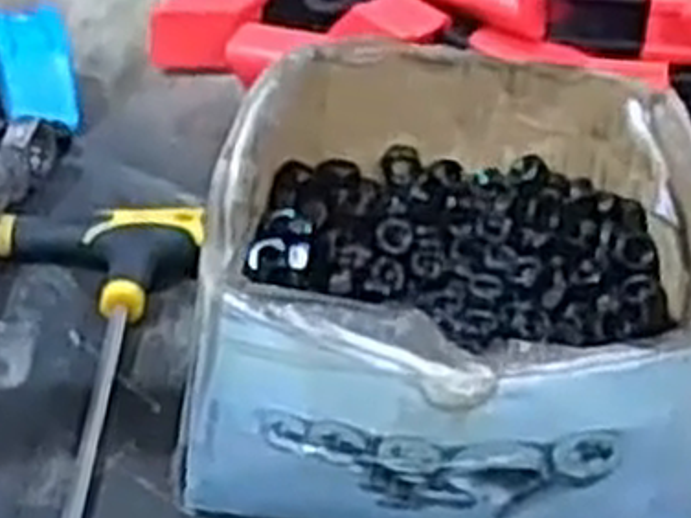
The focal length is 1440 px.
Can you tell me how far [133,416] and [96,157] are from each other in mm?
156

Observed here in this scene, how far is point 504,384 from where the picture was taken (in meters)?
0.338

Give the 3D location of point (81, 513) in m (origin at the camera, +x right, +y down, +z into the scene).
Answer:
(-0.073, 0.070, 0.391)

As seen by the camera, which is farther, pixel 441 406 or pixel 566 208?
pixel 566 208

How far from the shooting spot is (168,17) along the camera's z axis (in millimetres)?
599

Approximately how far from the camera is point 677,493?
0.371 m

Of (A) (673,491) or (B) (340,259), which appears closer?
(A) (673,491)

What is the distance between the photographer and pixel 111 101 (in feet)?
1.927

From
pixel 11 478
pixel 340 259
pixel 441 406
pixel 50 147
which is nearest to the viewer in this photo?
pixel 441 406

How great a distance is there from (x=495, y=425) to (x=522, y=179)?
0.509 feet

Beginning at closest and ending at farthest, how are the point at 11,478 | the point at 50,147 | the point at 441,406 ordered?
the point at 441,406 < the point at 11,478 < the point at 50,147

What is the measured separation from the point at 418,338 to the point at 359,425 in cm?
3.0

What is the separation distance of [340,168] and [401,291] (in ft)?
0.176

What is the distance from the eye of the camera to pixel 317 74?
0.468m

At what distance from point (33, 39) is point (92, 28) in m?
0.086

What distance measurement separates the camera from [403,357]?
0.339 m

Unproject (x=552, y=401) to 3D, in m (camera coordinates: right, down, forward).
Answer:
(0.049, 0.034, 0.343)

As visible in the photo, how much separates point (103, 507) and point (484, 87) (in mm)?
188

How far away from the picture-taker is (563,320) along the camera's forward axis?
43.6 centimetres

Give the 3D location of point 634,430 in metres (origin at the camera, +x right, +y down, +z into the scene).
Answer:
(0.070, 0.042, 0.355)

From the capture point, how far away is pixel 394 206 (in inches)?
18.76

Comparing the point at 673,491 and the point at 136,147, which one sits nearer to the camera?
the point at 673,491

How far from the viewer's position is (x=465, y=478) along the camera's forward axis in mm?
364
